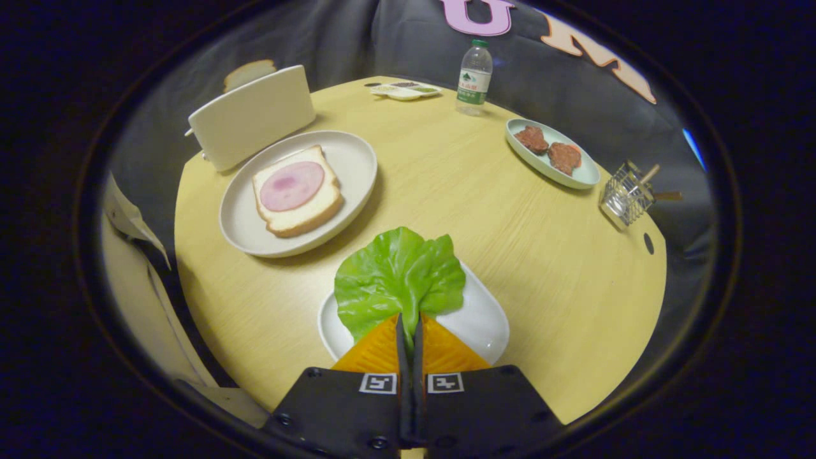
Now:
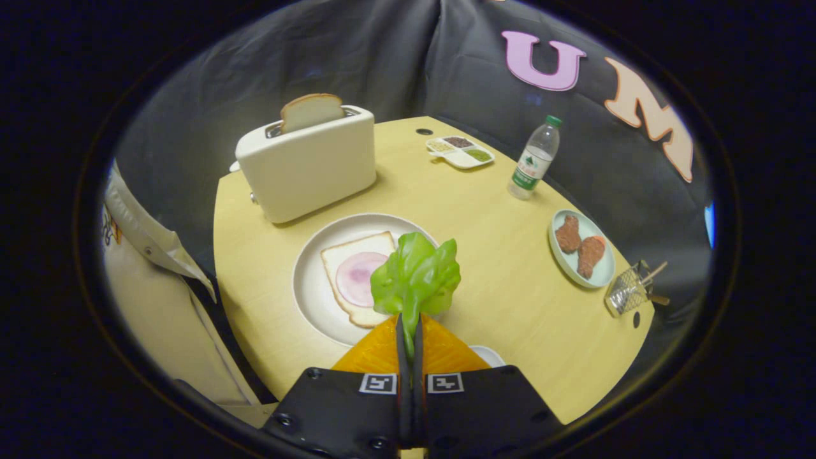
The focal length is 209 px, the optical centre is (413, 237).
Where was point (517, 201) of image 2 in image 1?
[468, 117]
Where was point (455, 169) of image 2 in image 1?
[399, 101]
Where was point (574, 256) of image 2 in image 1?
[544, 158]
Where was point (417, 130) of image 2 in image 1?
[365, 85]
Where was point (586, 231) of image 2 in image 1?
[553, 138]
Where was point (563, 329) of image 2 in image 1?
[557, 236]
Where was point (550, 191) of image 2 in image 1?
[504, 111]
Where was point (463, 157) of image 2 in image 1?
[407, 92]
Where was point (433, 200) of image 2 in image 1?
[373, 124]
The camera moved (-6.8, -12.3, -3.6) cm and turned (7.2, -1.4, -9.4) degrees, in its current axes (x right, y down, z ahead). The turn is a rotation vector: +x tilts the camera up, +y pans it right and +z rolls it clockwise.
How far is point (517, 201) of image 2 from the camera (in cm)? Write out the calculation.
Match in image 1: (468, 117)
Lens distortion: too large to triangulate
Depth by eye ≈ 42.7 cm
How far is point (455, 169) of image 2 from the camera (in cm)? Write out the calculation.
Match in image 1: (399, 101)
Lens distortion: too large to triangulate
Depth by eye ≈ 47.2 cm
